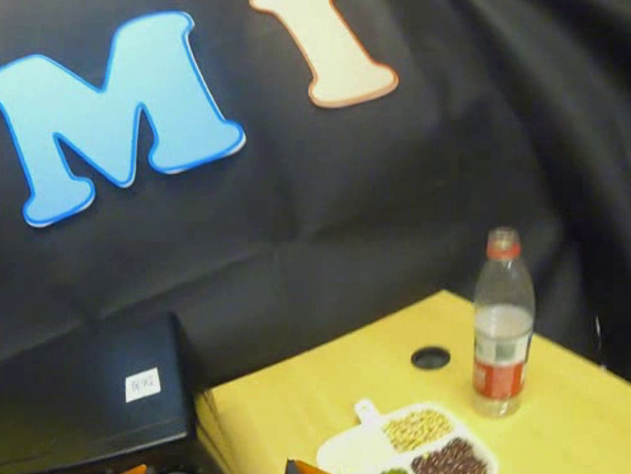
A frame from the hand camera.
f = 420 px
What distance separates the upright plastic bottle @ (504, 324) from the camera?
34.1 cm
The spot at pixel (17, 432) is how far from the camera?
22.1 cm
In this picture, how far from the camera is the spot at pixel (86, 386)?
28.5 cm
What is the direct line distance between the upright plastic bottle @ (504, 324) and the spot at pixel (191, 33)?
60.3 cm
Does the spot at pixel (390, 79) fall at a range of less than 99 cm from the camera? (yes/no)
yes
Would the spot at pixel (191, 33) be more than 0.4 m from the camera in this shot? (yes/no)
yes
